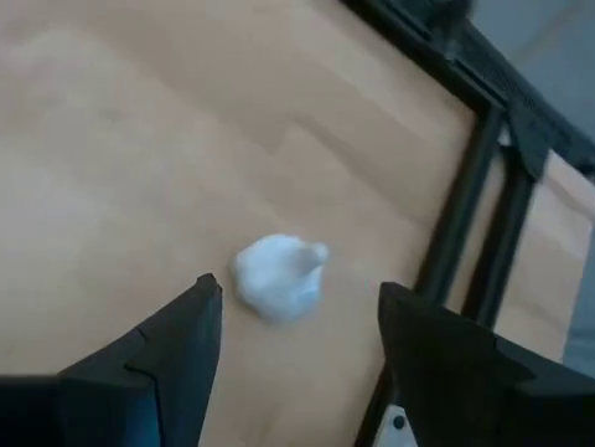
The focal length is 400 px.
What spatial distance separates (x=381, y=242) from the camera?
0.332m

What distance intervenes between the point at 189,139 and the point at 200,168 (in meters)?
0.021

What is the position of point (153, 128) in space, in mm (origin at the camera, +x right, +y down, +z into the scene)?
(-98, -64, 265)

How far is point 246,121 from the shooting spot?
0.970 ft

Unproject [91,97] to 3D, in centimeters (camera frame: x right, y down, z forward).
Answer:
(-13.4, -8.2, 25.1)

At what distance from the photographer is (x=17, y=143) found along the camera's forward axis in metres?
0.229

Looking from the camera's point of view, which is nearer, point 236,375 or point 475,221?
point 236,375

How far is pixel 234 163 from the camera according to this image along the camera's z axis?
28.8cm

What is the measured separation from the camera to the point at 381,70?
0.358 meters

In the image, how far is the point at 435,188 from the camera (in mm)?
365

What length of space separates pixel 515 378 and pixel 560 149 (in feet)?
1.479

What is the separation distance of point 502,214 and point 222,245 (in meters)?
0.259

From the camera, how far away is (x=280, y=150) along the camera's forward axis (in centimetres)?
30.5

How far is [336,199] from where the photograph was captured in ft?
1.050

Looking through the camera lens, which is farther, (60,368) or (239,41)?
(239,41)

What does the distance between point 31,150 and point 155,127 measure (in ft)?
0.252

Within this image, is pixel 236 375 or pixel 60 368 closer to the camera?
pixel 60 368

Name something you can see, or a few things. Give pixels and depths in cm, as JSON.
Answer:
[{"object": "black rail", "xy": [461, 212], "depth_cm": 35.6}]
